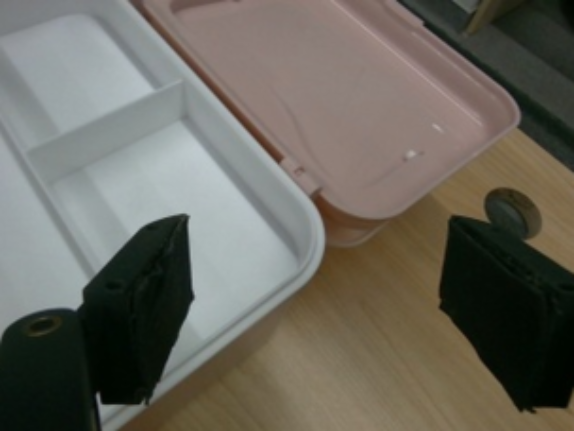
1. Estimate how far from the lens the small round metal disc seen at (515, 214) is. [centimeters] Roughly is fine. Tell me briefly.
Maybe 34cm.
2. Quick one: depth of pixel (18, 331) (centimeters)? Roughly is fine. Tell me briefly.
About 6cm from the camera.
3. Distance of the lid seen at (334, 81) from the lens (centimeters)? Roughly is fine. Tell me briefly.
Maybe 25cm.
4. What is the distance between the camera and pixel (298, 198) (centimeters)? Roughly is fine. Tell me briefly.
Estimated at 16cm.
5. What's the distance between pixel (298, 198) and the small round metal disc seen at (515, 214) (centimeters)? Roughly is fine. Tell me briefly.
Roughly 26cm in a straight line.
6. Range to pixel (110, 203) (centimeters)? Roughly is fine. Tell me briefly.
About 18cm from the camera.
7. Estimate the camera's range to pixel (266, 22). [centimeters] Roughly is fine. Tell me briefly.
Maybe 27cm.
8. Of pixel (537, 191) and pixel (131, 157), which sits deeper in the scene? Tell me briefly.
Pixel (537, 191) is further away.
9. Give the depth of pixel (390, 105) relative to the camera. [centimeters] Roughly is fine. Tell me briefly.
Roughly 25cm from the viewpoint.
